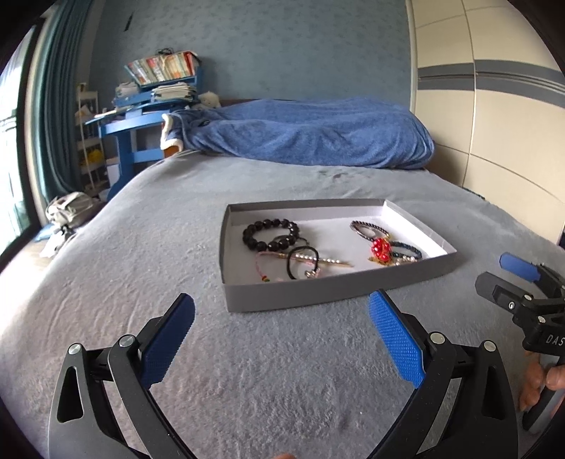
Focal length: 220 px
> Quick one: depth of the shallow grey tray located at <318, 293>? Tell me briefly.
Around 19.1 centimetres.
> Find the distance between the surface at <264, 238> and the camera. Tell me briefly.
Around 30.9 centimetres.
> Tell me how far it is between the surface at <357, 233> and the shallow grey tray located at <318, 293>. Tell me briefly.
Looks like 17.0 centimetres.
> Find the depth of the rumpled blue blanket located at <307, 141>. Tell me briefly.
Roughly 92.9 centimetres from the viewpoint.
